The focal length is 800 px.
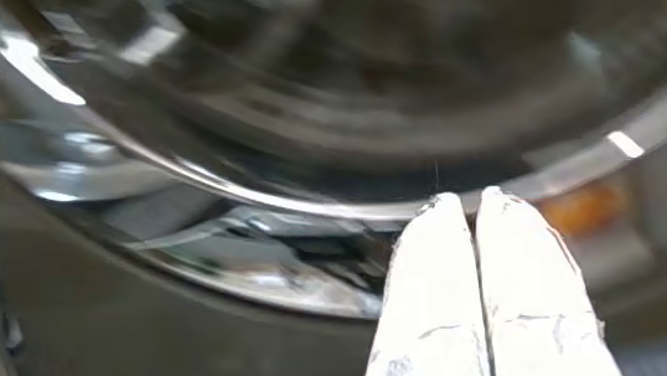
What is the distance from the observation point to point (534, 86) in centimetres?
35.6

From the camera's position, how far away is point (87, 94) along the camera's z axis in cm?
39.7

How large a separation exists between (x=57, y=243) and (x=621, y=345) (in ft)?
0.971

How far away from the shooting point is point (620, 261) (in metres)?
0.373

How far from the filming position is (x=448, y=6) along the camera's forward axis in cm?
35.4

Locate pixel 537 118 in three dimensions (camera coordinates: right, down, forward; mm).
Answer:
(91, -31, 359)

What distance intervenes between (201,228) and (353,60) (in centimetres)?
11.5

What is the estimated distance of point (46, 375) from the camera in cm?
47.7

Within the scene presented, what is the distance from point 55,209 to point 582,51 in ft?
0.887

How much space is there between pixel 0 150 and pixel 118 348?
0.122 metres

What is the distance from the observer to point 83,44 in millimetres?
389

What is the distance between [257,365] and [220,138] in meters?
0.129

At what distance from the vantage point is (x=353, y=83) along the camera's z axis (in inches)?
14.70

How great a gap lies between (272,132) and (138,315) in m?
0.135

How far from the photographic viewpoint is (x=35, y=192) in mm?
426

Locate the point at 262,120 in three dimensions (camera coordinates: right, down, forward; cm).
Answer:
(-3.3, -3.1, 38.6)

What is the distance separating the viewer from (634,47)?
340mm

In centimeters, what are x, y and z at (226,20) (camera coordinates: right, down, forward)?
(-4.7, -7.4, 37.4)
